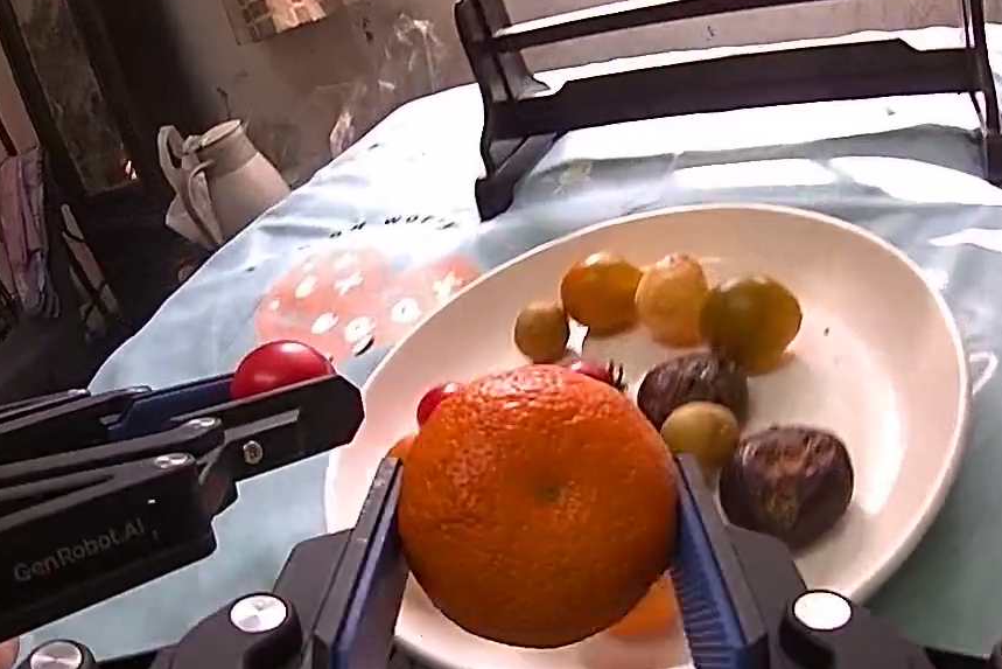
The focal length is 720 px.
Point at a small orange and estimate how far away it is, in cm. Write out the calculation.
Position in the image: (537, 500)
Endpoints: (398, 506), (674, 506)
Span in the image = 674 − 398 = 276 px
Actual span ≈ 4.1 cm
Distance from the camera = focal length × actual span / span in the image = 720 × 4.1 / 276 = 10.7 cm
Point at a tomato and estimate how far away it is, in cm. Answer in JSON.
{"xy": [284, 362], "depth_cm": 18.6}
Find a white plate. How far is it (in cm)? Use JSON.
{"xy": [880, 368], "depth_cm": 26.2}
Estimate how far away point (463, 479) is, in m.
0.10
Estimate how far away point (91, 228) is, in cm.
168.9
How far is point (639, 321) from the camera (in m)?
0.35
